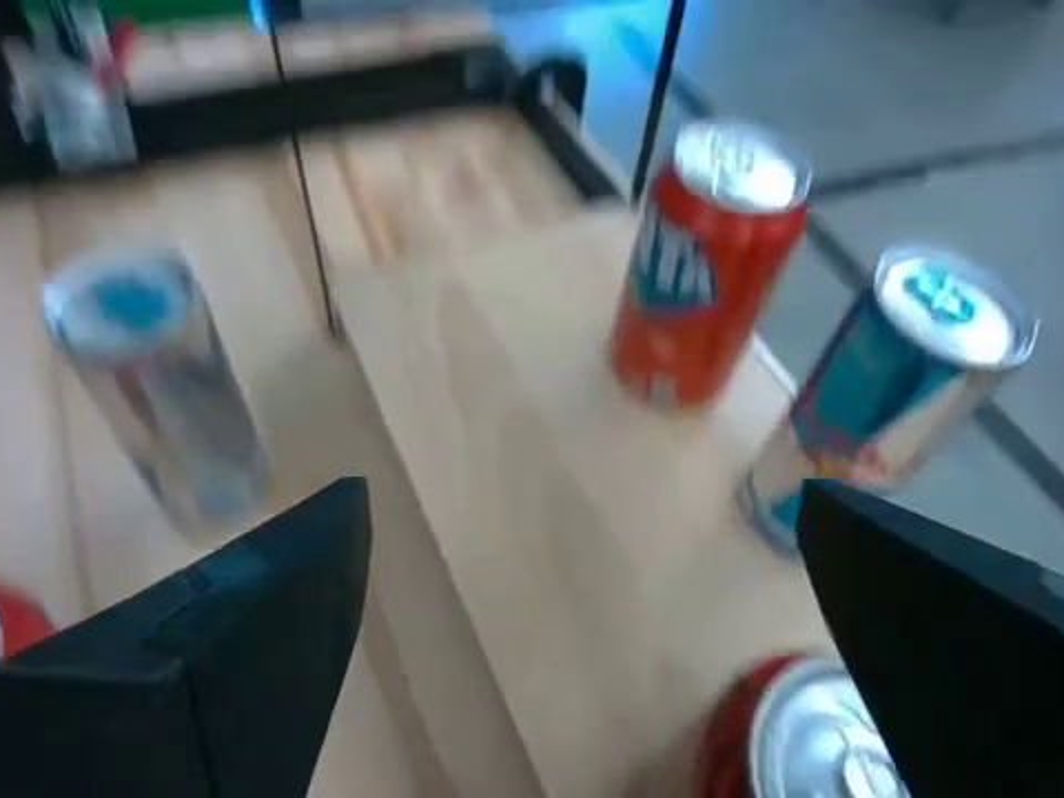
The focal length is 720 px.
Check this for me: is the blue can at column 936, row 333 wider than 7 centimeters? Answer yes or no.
no
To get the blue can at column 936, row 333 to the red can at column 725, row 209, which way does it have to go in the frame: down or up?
up
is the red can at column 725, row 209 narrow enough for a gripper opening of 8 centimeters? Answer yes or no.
yes
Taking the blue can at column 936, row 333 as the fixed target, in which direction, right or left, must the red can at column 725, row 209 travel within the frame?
right
